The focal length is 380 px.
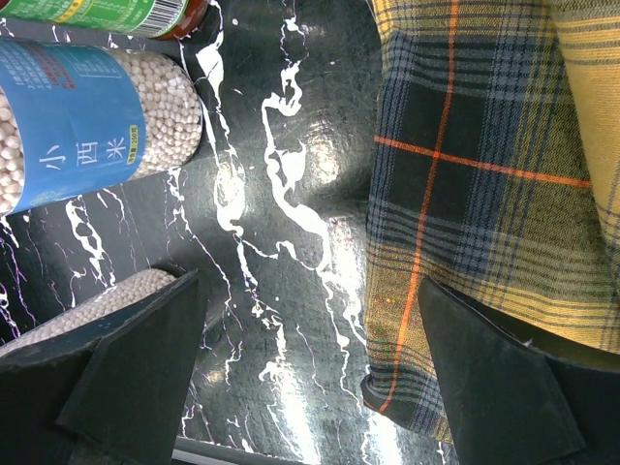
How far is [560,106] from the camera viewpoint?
0.359 feet

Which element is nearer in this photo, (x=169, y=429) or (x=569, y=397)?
(x=569, y=397)

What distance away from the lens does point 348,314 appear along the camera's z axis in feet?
0.656

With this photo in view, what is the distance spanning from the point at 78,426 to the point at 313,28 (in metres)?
0.156

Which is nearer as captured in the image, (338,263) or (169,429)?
(169,429)

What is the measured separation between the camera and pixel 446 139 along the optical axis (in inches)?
5.10

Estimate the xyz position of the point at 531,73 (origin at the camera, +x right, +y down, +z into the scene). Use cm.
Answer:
(6.4, -4.8, 11.1)

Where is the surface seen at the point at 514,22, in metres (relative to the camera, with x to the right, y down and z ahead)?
(0.059, -0.063, 0.110)

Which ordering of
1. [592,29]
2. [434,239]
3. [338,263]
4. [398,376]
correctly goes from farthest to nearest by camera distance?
[338,263] > [398,376] > [434,239] > [592,29]

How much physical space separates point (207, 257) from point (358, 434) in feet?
0.460

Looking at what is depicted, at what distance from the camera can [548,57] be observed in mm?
108

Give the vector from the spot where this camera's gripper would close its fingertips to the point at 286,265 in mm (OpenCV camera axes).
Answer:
(-13, -4, 56)

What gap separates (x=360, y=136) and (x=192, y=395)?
0.749ft

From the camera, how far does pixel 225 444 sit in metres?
0.286

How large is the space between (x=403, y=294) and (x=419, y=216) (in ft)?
0.107

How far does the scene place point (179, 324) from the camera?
0.120 metres

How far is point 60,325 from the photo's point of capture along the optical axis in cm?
18.8

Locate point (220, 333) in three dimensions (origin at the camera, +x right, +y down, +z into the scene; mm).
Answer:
(-60, 63, 245)

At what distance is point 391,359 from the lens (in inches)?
6.62

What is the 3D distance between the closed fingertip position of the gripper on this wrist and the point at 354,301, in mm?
54

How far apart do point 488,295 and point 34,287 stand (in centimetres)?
34.9

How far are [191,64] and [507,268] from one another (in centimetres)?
16.8

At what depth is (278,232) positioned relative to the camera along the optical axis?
0.199m

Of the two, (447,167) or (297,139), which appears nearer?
(447,167)

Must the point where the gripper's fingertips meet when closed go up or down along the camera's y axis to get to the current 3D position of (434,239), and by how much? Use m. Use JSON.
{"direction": "up", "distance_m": 0.018}

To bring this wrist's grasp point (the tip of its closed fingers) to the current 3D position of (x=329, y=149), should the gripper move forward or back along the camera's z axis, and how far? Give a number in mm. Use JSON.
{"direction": "forward", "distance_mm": 23}

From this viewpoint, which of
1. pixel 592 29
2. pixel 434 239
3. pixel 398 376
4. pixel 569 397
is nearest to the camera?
pixel 569 397
